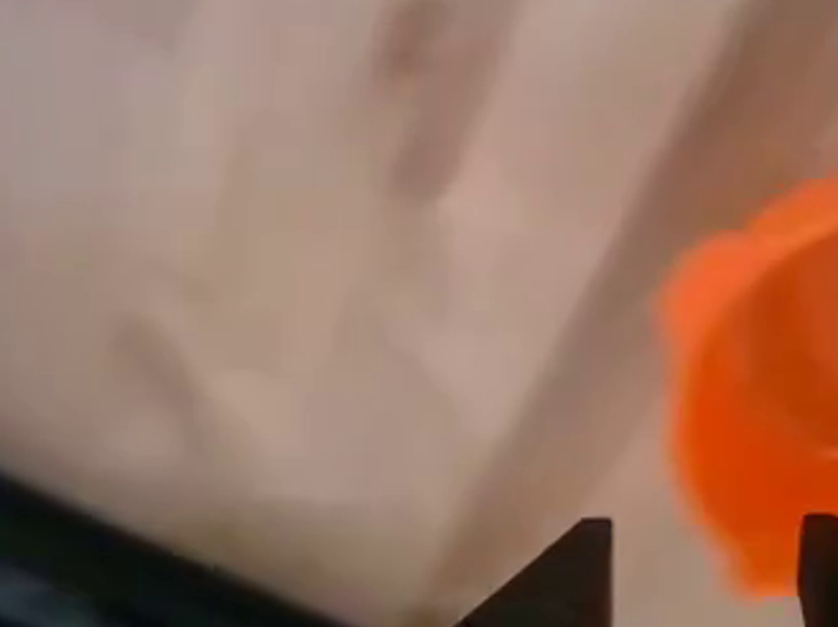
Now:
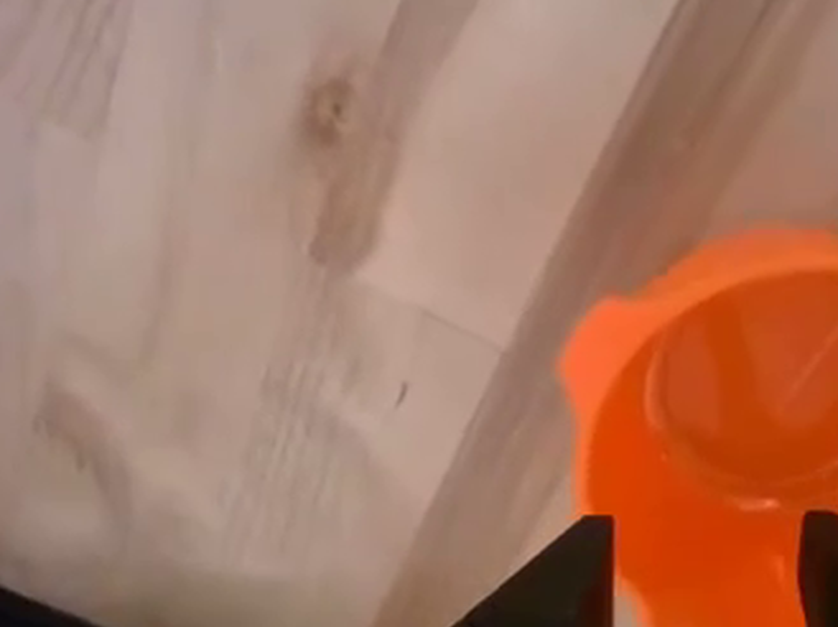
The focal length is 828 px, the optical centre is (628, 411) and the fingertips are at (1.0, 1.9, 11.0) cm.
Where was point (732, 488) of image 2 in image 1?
[821, 435]
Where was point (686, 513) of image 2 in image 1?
[773, 459]
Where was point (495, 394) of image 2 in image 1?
[579, 321]
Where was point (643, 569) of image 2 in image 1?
[726, 512]
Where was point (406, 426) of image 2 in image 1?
[484, 354]
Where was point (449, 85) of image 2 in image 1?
[541, 10]
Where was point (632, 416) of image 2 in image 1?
[723, 353]
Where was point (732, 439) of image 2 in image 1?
[826, 386]
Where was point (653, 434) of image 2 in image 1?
[740, 371]
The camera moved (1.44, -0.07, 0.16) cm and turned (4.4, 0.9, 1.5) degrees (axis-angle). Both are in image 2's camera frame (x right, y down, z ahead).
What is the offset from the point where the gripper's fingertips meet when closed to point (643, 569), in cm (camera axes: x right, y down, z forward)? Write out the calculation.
In image 1: (726, 512)
Lens distortion: small
Without the rotation = (726, 512) rotated by (-4.4, -0.9, -1.5) degrees = (717, 575)
Shift in x = 717 - 643 = 74 px
Pixels from centre = 717 - 628 = 89 px
Depth = (focal length × move right - pixels from centre × move ahead) / shift = (828 × 1.44 - 89 × 0.16) / 74 = (1192.32 - 14.24) / 74 = 1178.08 / 74 = 15.9 cm
Right of the camera = (x - centre x) × depth / focal length = (643 - 628) × 15.9 / 828 = 0.3 cm
Down from the camera = (y - centre y) × depth / focal length = (569 - 411) × 15.9 / 828 = 3.0 cm
Offset = (right, down, depth) - fingertips = (0.3, 3.0, 15.9) - (1.0, 1.9, 11.0) = (-0.7, 1.1, 4.9) cm
Between the fingers? no
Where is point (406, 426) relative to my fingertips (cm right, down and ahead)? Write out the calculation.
In image 1: (484, 354)
Lens distortion: small
Without the rotation = (484, 354) rotated by (-4.4, -0.9, -1.5) degrees = (470, 422)
Shift in x = 470 - 406 = 64 px
Pixels from centre = 470 - 628 = -158 px
Depth = (focal length × move right - pixels from centre × move ahead) / shift = (828 × 1.44 - (-158) × 0.16) / 64 = (1192.32 - (-25.28)) / 64 = 1217.6 / 64 = 19.0 cm
Right of the camera = (x - centre x) × depth / focal length = (406 - 628) × 19.0 / 828 = -5.1 cm
Down from the camera = (y - centre y) × depth / focal length = (426 - 411) × 19.0 / 828 = 0.3 cm
Offset = (right, down, depth) - fingertips = (-5.1, 0.3, 19.0) - (1.0, 1.9, 11.0) = (-6.1, -1.6, 8.0) cm
Between the fingers? no
